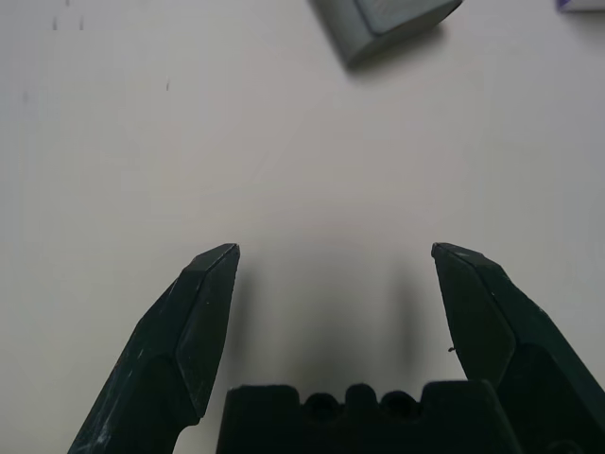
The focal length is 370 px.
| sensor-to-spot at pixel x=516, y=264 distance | 19 cm |
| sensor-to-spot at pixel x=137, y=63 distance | 15 cm |
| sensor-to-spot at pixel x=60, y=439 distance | 14 cm |
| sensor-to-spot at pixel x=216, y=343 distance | 10 cm |
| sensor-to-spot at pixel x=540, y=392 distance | 8 cm |
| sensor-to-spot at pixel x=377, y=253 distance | 17 cm |
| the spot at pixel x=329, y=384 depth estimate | 17 cm |
